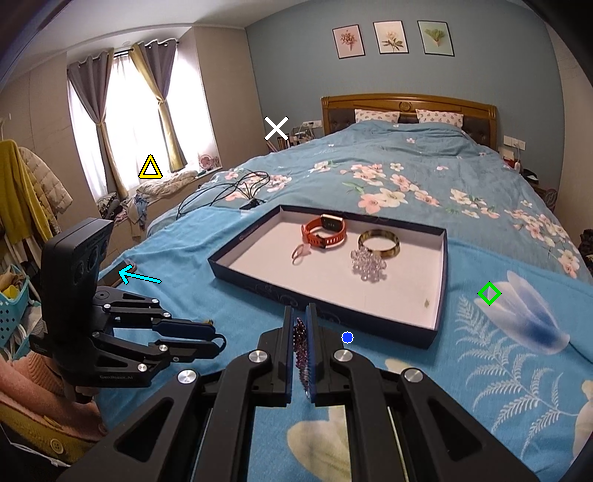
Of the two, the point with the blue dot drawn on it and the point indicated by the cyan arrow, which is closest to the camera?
Measured from the camera, the closer of the point with the blue dot drawn on it and the point indicated by the cyan arrow is the point with the blue dot drawn on it.
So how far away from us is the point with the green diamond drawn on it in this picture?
Looking through the camera, the point with the green diamond drawn on it is about 20.3 centimeters away.
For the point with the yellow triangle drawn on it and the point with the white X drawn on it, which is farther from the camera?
Of the point with the yellow triangle drawn on it and the point with the white X drawn on it, the one with the larger depth is the point with the white X drawn on it.
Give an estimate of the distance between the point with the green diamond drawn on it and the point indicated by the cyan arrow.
The point with the green diamond drawn on it and the point indicated by the cyan arrow are 62.4 centimeters apart.
